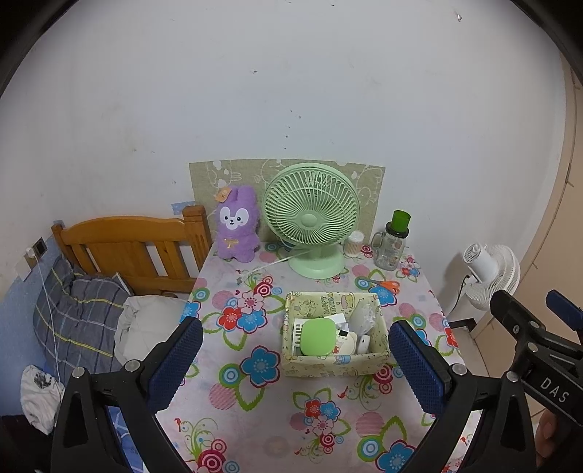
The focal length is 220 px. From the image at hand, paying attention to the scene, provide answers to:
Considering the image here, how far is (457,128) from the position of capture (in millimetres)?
499

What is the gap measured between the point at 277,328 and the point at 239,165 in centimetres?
46.5

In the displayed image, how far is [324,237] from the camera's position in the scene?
507 mm

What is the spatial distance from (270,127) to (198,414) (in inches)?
27.80

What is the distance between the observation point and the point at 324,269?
0.645m

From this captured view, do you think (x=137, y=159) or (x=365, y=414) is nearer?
(x=365, y=414)

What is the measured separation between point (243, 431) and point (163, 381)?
373mm

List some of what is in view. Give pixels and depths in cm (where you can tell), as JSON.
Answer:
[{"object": "patterned board", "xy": [368, 178], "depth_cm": 63.7}, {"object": "white cord", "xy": [280, 260]}, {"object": "cream rounded gadget", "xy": [344, 342], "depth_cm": 42.5}, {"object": "clear plastic bag", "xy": [364, 313]}, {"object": "box", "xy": [333, 364], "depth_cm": 35.0}]

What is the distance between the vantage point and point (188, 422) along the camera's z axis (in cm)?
30.7

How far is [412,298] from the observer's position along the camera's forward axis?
1.886 feet

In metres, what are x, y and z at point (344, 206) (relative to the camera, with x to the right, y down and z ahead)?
(0.106, -0.100, 0.452)

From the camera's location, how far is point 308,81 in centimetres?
45.8

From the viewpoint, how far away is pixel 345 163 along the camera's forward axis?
0.609 m

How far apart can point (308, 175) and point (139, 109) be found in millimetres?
584

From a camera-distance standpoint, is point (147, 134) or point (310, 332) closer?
point (310, 332)

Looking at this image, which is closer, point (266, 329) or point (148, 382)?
point (148, 382)

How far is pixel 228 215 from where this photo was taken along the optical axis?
24.69 inches

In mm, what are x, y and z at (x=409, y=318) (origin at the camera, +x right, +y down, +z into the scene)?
(303, 170, 519)
